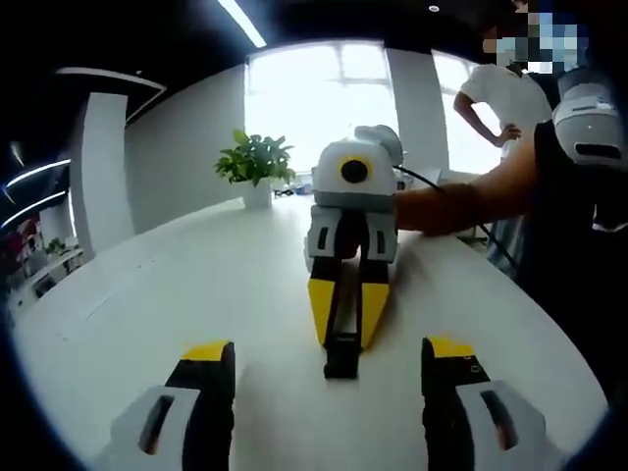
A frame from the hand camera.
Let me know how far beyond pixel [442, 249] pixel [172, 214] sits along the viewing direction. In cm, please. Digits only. 199.2
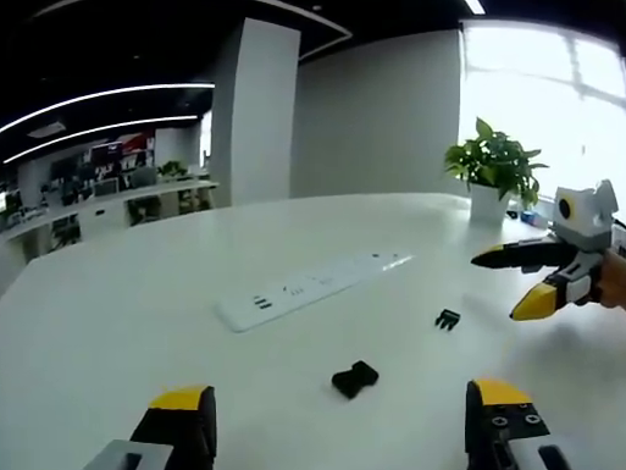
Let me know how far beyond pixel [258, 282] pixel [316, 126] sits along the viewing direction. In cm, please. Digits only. 282.8
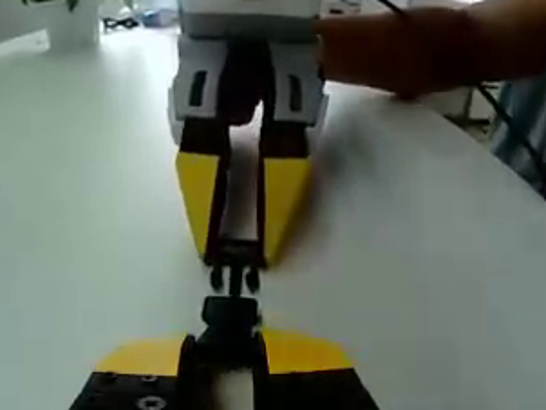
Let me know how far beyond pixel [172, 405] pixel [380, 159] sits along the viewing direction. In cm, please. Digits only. 19.2
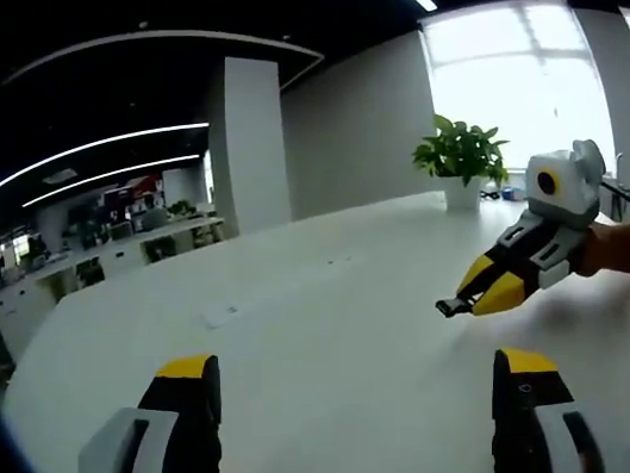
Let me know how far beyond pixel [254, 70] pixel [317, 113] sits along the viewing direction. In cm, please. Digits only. 70.2
